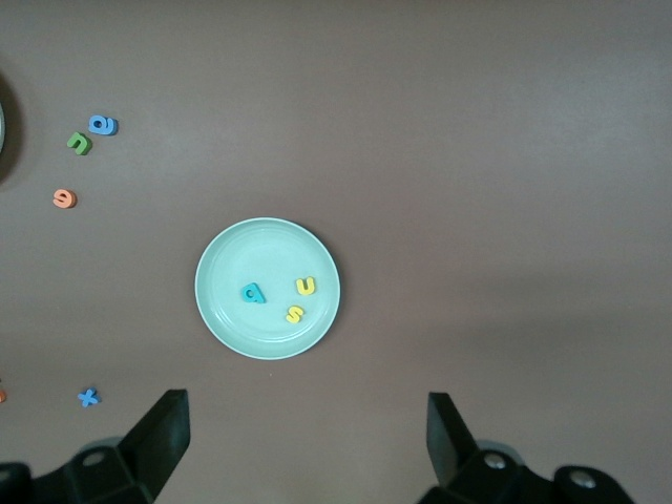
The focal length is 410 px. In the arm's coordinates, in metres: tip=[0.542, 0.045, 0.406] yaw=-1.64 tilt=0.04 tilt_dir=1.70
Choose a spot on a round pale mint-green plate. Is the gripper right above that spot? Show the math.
Round pale mint-green plate: at (269, 252)
Where the gripper would land: (339, 260)
Offset right in the picture ≈ -0.097 m
Offset up in the picture ≈ 0.012 m
Picture right, in the arm's axes = (cos(yaw), sin(yaw)) = (cos(-1.64), sin(-1.64)) = (-0.069, -0.998)
Picture up, in the arm's axes = (-sin(yaw), cos(yaw)) = (0.998, -0.069)
Move = offset right * picture right + offset up * picture up = -0.097 * (-0.069, -0.998) + 0.012 * (0.998, -0.069) = (0.019, 0.096) m
Goal = tip + move = (0.542, 0.045) + (0.019, 0.096) = (0.561, 0.141) m
Length of the move = sqrt(0.019^2 + 0.096^2) = 0.098 m
Lined up (within 0.02 m)? 0.098 >= 0.02, so no
